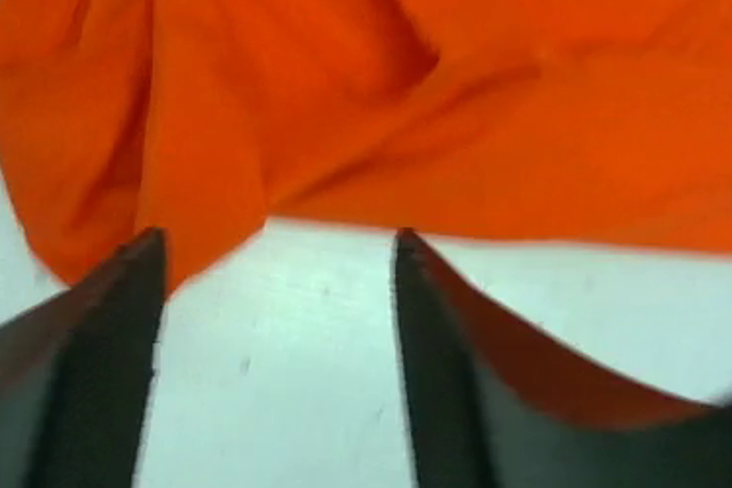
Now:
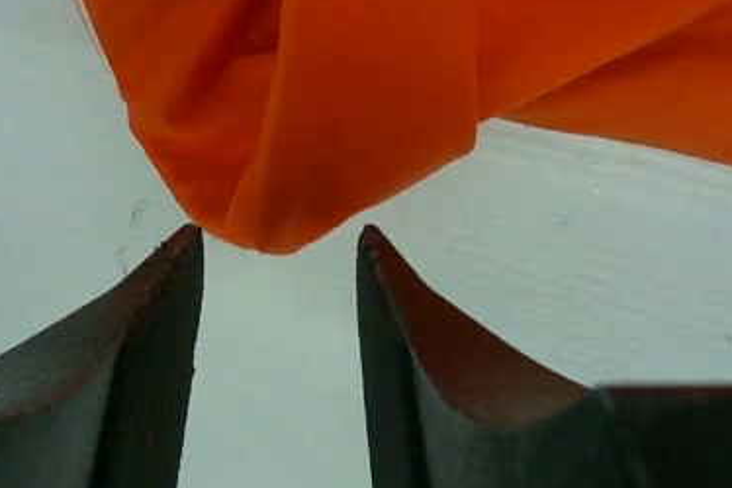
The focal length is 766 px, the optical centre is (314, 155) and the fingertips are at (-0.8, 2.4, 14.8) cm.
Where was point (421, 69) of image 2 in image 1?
[231, 181]
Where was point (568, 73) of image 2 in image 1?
[309, 180]
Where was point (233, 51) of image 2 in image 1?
[105, 185]
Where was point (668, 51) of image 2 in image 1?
[361, 168]
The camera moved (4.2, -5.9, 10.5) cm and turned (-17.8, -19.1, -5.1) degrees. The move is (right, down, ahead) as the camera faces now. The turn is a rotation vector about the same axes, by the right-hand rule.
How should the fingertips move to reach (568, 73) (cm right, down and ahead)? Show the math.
Match in image 1: (309, 180)
Lens distortion: small
Corrected for the turn = (309, 180) rotated by (17.8, 19.1, 5.1) degrees = (590, -60)
Disparity in y = -60 − 73 = -133 px
Pixels from centre = -60 − 155 = -215 px
Depth = (focal length × move down − pixels from centre × move ahead) ÷ disparity = (766 × (-5.9) − (-215) × 10.5) ÷ (-133) = (-4519.4 − (-2257.5)) ÷ (-133) = -2261.9 ÷ (-133) = 17.0 cm
Right of the camera = (x − centre x) × depth ÷ focal length = (568 − 314) × 17.0 ÷ 766 = 5.6 cm
Down from the camera = (y − centre y) × depth ÷ focal length = (73 − 155) × 17.0 ÷ 766 = -1.8 cm
Offset = (right, down, depth) − fingertips = (5.6, -1.8, 17.0) − (-0.8, 2.4, 14.8) = (6.4, -4.2, 2.2) cm
Between the fingers? no
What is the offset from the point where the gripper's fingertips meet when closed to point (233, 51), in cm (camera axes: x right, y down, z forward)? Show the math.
Match in image 1: (105, 185)
Lens distortion: small
Corrected for the turn = (105, 185) rotated by (17.8, 19.1, 5.1) degrees = (373, -65)
Disparity in x = 373 − 233 = 140 px
Pixels from centre = 373 − 314 = 59 px
Depth = (focal length × move right − pixels from centre × move ahead) ÷ disparity = (766 × 4.2 − 59 × 10.5) ÷ 140 = (3217.2 − 619.5) ÷ 140 = 2597.7 ÷ 140 = 18.6 cm
Right of the camera = (x − centre x) × depth ÷ focal length = (233 − 314) × 18.6 ÷ 766 = -2.0 cm
Down from the camera = (y − centre y) × depth ÷ focal length = (51 − 155) × 18.6 ÷ 766 = -2.5 cm
Offset = (right, down, depth) − fingertips = (-2.0, -2.5, 18.6) − (-0.8, 2.4, 14.8) = (-1.2, -4.9, 3.8) cm
Between the fingers? no
